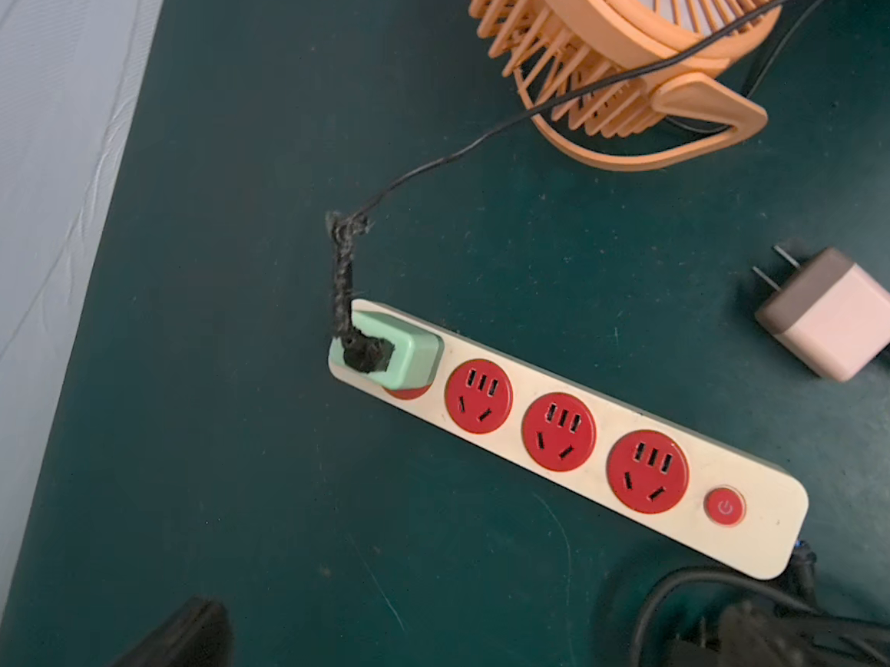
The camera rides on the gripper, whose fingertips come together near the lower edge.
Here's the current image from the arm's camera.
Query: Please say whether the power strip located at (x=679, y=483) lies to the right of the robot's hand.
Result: Yes
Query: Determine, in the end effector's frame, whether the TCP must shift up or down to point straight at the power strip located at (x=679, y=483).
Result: Down
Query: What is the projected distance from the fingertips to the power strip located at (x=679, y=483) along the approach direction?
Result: ~12.2 cm
